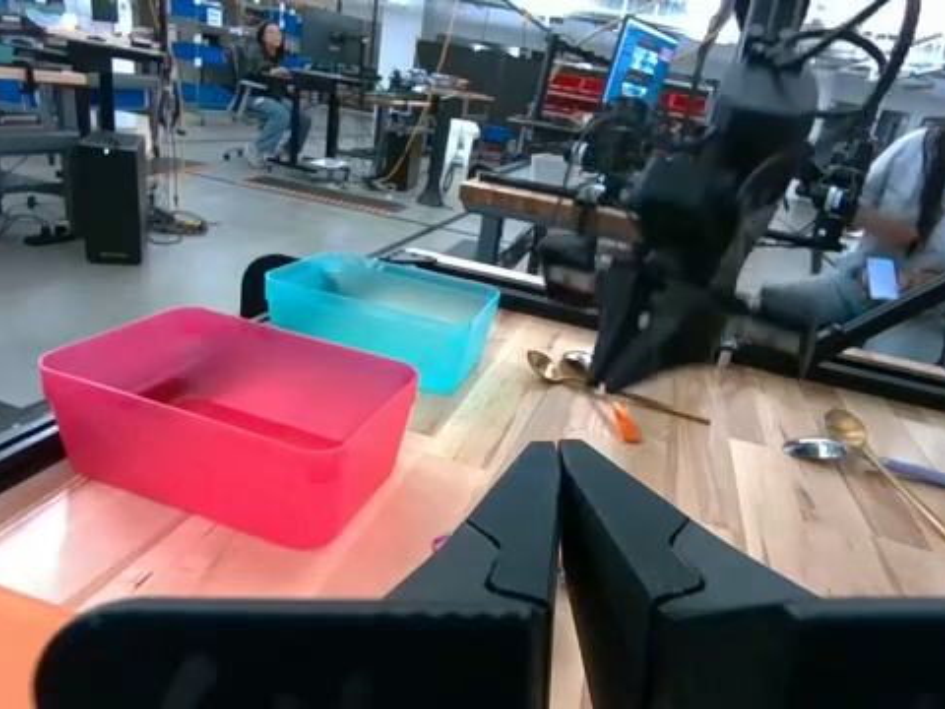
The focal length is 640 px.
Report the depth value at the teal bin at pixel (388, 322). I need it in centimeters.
52.4 cm, roughly.
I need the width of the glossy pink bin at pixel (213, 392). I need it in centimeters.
19.3 cm
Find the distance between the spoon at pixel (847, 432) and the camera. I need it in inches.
Around 22.5 in.
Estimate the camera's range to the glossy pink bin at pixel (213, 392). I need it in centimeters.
The glossy pink bin at pixel (213, 392) sits about 45.5 cm away.
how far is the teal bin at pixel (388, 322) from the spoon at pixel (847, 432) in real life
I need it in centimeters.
I get 41.7 cm.
